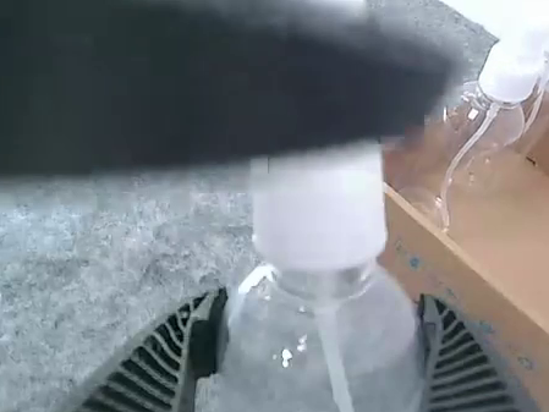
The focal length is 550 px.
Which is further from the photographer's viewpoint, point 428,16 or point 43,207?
point 428,16

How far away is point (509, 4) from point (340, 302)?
43.6 cm

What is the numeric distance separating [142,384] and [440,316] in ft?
0.20

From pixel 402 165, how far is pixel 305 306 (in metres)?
0.23

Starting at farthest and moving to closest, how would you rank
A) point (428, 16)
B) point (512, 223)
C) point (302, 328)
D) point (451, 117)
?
point (428, 16) → point (512, 223) → point (451, 117) → point (302, 328)

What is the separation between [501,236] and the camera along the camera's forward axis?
33.2 centimetres

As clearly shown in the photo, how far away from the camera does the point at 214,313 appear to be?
0.381 feet

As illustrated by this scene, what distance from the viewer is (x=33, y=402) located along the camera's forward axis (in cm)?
24.1

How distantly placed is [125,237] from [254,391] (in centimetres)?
20.3

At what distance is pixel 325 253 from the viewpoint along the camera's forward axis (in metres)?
0.09

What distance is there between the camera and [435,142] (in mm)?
290

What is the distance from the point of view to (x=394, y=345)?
0.10 m

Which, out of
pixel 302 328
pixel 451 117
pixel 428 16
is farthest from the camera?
pixel 428 16

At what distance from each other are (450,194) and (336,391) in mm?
263

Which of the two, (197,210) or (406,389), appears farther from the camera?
(197,210)

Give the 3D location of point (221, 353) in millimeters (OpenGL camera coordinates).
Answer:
(-11, -30, -115)

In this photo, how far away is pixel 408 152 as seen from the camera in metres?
0.31

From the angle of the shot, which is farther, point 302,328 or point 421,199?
point 421,199

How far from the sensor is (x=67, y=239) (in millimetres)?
289

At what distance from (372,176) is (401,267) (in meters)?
0.20

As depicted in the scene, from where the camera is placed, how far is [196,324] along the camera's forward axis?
11.0cm

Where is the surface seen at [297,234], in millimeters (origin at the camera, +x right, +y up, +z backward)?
(4, -5, -90)

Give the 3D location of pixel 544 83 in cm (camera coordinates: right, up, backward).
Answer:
(14.5, 6.6, -29.0)
